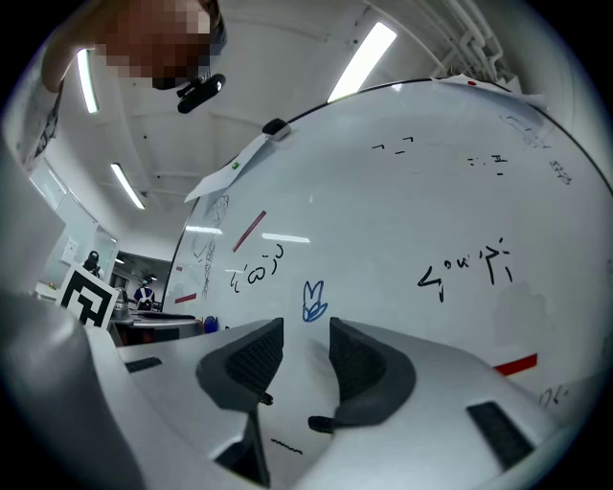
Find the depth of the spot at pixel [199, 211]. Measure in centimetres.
41.2 cm.

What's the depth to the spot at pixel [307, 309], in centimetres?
12.3 cm.

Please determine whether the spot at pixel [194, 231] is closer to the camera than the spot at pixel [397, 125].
No.

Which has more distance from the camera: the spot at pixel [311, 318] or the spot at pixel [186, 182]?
The spot at pixel [186, 182].

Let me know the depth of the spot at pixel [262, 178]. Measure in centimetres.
27.0 cm.

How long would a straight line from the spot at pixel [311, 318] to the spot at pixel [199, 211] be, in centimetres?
50.1 cm.

